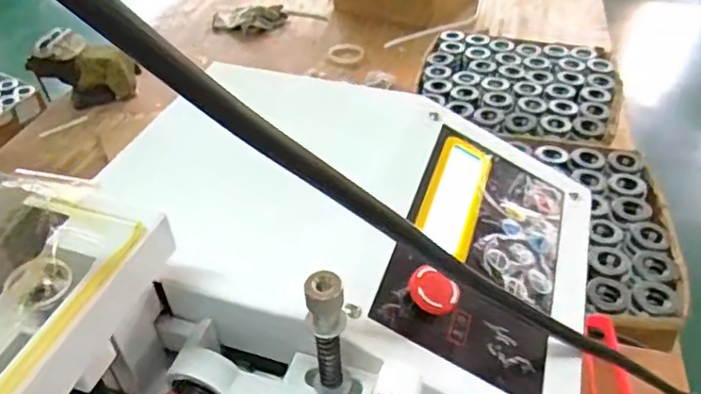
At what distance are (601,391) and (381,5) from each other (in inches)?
50.32

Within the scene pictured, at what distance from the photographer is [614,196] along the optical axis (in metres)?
0.76

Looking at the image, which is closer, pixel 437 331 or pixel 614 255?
pixel 437 331

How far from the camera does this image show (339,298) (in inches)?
8.38

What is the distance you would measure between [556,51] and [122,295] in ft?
3.38

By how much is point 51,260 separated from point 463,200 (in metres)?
0.21

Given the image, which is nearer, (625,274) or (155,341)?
(155,341)

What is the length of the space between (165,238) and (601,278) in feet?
1.85

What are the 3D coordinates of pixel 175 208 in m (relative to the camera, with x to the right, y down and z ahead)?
(-0.096, 0.006, 0.325)

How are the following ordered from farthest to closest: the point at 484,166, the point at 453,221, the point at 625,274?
1. the point at 625,274
2. the point at 484,166
3. the point at 453,221

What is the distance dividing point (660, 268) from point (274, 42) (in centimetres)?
112.1

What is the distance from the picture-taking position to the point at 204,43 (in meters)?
1.54

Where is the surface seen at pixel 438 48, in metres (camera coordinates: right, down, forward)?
(0.164, -0.276, 1.098)

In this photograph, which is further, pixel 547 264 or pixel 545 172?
pixel 545 172

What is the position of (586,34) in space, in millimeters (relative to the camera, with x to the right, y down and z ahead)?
(590, -407, 1477)

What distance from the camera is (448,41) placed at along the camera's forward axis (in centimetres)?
112.3

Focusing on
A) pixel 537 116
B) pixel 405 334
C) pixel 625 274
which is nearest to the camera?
pixel 405 334

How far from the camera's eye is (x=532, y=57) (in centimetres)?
106.6

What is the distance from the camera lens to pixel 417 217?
0.31 m

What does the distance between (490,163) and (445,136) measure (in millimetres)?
32

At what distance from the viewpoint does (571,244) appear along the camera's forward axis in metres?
0.34

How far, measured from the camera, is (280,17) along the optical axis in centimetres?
161.6

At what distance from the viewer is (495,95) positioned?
96.2 centimetres
